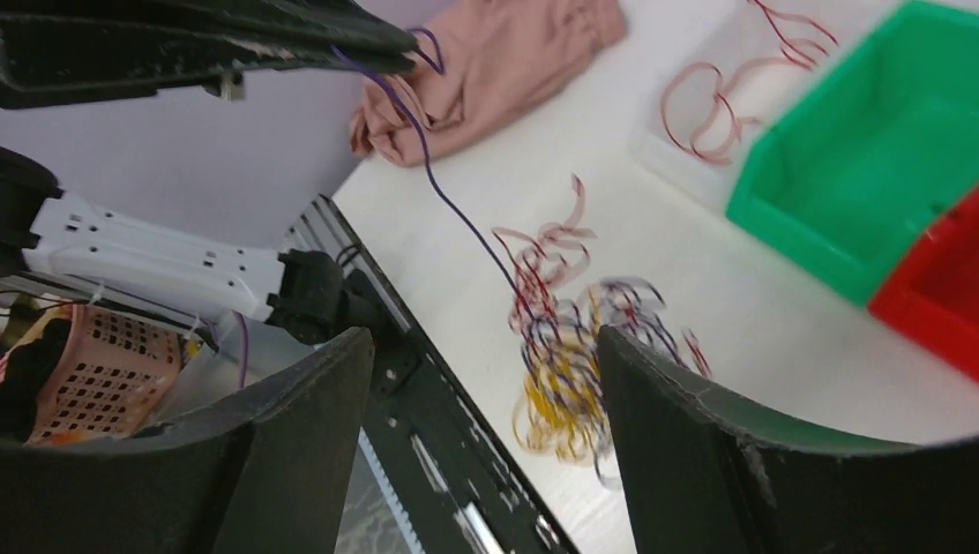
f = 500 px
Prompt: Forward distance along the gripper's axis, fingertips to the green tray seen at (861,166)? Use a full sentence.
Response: For the fingertips to be even with the green tray, the arm must advance 0.234m.

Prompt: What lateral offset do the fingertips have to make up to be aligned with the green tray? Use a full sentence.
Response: The side-to-side move that centers the gripper on the green tray is 0.298m to the right.

